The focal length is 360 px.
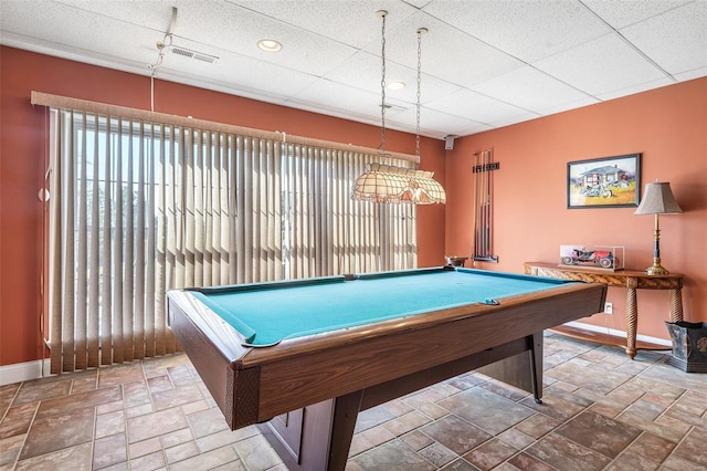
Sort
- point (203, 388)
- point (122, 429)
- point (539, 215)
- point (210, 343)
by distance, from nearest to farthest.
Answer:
point (210, 343)
point (122, 429)
point (203, 388)
point (539, 215)

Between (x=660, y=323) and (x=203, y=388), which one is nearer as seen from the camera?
(x=203, y=388)

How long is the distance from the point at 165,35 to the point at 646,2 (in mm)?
3140

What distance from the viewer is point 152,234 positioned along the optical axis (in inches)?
126

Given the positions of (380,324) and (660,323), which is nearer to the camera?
(380,324)

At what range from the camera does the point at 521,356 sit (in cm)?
258

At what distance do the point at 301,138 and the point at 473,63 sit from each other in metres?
1.88

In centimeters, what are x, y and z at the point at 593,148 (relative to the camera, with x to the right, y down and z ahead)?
(264, -95, 399)

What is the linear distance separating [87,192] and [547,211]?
475 centimetres

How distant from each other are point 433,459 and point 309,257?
2.54 metres

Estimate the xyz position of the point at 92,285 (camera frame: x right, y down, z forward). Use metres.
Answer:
(-2.13, 0.41, 2.96)

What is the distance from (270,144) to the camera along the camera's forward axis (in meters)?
3.84

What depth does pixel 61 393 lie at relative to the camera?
2.60 m

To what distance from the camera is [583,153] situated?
4066 millimetres

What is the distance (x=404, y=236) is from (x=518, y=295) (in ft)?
9.74

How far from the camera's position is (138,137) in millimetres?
3180

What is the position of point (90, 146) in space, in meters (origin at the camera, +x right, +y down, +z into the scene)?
(-2.17, -0.73, 2.99)

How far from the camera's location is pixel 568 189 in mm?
4199

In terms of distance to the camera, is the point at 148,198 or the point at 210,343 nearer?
the point at 210,343

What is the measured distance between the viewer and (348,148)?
14.4ft

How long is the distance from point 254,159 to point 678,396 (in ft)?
13.2

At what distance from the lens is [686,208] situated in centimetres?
337

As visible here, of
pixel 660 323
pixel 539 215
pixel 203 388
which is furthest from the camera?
pixel 539 215
